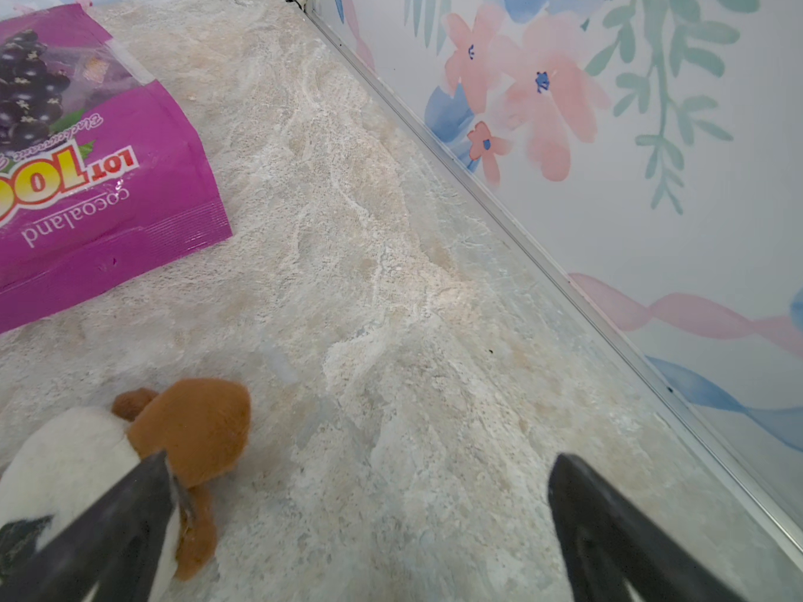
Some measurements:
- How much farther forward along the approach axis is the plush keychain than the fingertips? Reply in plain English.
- Close to 3.7cm.
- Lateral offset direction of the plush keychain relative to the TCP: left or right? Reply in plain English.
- The plush keychain? left.
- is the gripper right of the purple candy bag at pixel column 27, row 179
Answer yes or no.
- yes
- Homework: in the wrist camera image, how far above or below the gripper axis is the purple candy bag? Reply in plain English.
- 3.6cm up.
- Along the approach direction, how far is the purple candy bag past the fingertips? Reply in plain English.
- 10.8cm.
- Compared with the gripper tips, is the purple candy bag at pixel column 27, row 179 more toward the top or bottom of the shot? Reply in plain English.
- The purple candy bag at pixel column 27, row 179 is closer to the top edge than the gripper tips.
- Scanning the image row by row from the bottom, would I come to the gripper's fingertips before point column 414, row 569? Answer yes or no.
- No.
